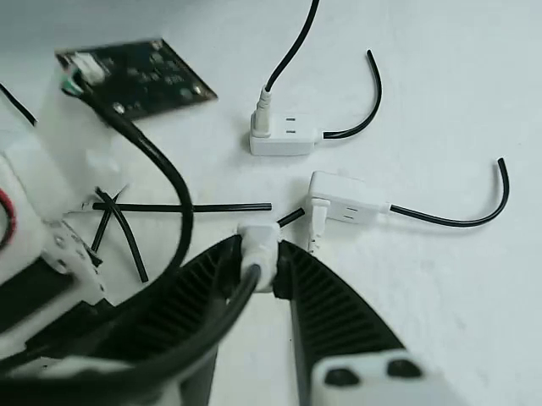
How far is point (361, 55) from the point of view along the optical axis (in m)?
0.365

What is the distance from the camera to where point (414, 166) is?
30.1 cm

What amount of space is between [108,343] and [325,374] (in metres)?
0.046

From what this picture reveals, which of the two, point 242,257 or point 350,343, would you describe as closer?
point 350,343

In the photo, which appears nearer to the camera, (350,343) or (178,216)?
(350,343)

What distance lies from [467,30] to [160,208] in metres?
0.342

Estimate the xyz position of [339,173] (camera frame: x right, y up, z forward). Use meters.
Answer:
(0.047, 0.023, 0.297)

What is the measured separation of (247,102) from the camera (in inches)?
13.26

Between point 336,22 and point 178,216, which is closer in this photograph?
point 178,216

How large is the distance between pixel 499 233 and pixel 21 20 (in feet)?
1.627

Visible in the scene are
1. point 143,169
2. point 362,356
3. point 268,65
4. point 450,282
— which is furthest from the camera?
point 268,65

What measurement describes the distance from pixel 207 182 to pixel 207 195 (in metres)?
0.012

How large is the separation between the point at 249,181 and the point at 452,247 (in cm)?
15.4

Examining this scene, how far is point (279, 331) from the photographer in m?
0.239

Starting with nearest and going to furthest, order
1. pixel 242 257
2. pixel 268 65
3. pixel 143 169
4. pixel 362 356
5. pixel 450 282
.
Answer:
pixel 362 356
pixel 242 257
pixel 450 282
pixel 143 169
pixel 268 65

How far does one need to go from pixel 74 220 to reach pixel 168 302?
217mm

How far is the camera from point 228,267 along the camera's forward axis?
0.395ft

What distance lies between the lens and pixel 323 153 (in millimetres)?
306

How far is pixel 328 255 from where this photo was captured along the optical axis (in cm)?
26.3

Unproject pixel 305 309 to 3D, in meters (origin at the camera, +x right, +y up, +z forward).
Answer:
(0.007, -0.028, 0.102)

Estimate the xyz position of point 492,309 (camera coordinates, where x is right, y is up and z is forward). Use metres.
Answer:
(0.136, -0.068, 0.244)

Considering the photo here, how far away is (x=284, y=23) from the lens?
39.1 cm

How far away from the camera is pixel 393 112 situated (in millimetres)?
329
